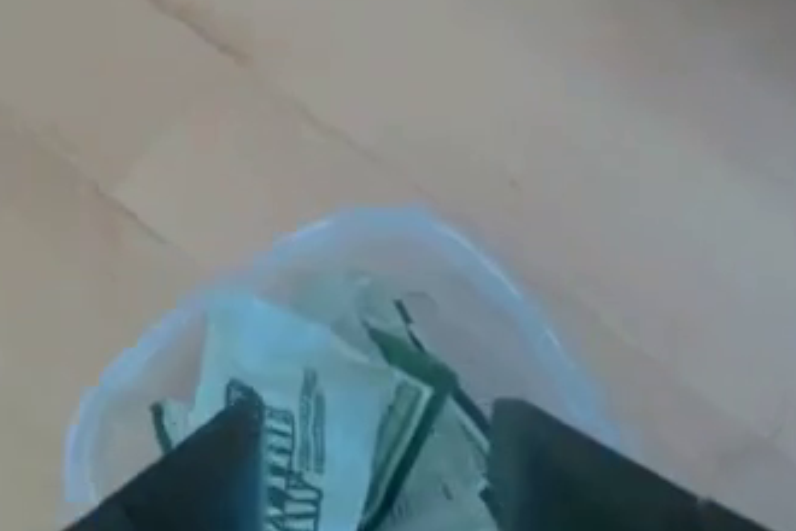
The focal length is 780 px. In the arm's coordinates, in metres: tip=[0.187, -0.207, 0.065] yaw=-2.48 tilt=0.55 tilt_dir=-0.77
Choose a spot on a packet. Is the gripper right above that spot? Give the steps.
Packet: pixel (290, 483)
Going straight down, the gripper lands at: (365, 450)
Gap right in the image ≈ -0.011 m
Gap up in the image ≈ -0.005 m
Image right, in the arm's axes = (cos(yaw), sin(yaw)) = (cos(-2.48), sin(-2.48)) = (-0.789, -0.614)
Image up, in the arm's axes = (-sin(yaw), cos(yaw)) = (0.614, -0.789)
Move = gap right · image right + gap up · image up = -0.011 · (-0.789, -0.614) + (-0.005) · (0.614, -0.789) = (0.006, 0.011) m
Target = tip + move = (0.187, -0.207) + (0.006, 0.011) = (0.193, -0.196) m
Length of the move = √(0.006² + 0.011²) = 0.013 m
Lined up (within 0.02 m)? 0.013 < 0.02, so yes
